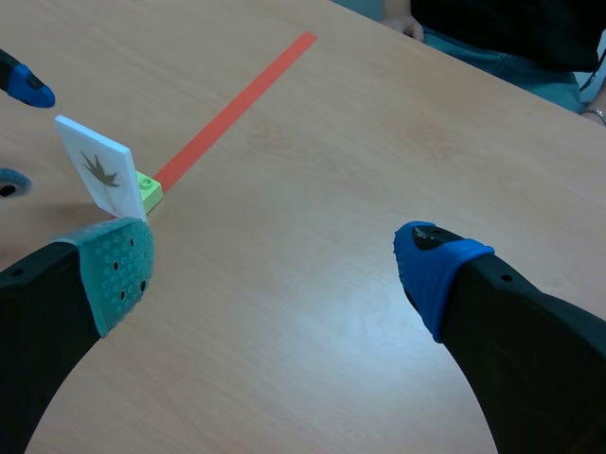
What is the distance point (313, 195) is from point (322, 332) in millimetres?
130

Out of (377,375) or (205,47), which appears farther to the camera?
(205,47)

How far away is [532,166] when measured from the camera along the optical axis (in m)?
0.428

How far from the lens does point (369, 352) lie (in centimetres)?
28.8

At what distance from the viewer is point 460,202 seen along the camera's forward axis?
1.252 ft

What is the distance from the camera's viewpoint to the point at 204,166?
35.2 centimetres

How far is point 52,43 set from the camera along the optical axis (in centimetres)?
40.3

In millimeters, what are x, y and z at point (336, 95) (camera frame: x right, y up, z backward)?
(32, 153, -434)

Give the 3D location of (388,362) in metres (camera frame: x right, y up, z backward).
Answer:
(0.062, -0.107, -0.286)

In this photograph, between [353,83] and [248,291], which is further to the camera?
[353,83]

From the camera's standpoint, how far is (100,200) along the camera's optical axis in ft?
0.977

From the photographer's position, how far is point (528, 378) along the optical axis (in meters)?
0.071

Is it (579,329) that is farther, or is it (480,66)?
(480,66)

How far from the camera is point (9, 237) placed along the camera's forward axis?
28.7cm

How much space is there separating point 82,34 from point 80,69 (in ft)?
0.201

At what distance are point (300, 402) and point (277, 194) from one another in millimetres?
180

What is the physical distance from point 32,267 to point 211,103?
1.125ft
